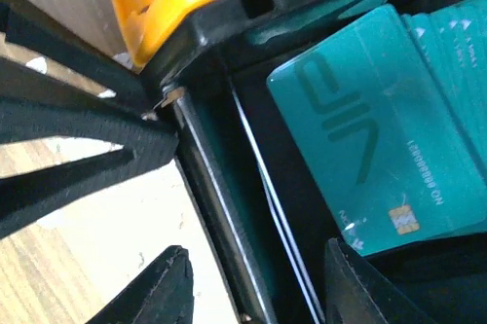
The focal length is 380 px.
**Question:** How wide should I open the fingers to get around the teal credit card at (359, 102)?
**Answer:** 5.6 cm

**Question:** Longest side of the teal credit card at (359, 102) — how long?
**Answer:** 8.7 cm

**Question:** What's the distance from my viewpoint to the teal credit card at (359, 102)?
**Answer:** 14.6 cm

